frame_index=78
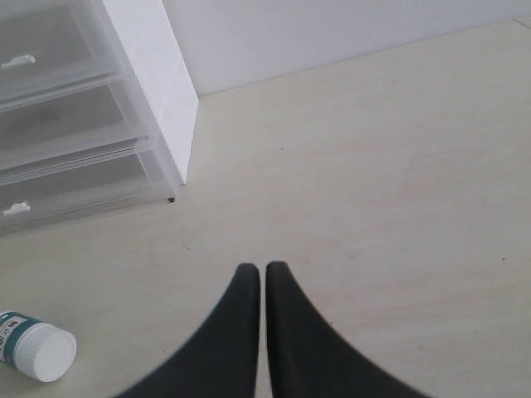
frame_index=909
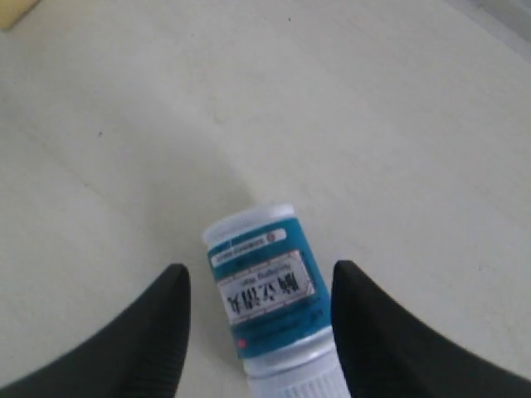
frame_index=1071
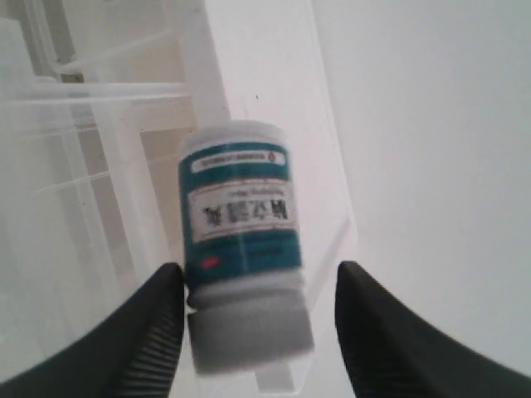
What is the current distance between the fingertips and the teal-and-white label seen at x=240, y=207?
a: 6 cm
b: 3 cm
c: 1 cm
b: 3 cm
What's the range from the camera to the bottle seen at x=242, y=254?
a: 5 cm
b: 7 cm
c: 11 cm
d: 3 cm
c: 11 cm
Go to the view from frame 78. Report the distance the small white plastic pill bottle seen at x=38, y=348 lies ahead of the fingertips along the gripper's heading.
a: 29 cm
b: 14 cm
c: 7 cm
b: 14 cm
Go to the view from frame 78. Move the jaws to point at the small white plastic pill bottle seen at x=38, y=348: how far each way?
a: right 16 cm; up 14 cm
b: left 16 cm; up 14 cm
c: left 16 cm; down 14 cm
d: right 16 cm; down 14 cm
c: left 16 cm; down 14 cm
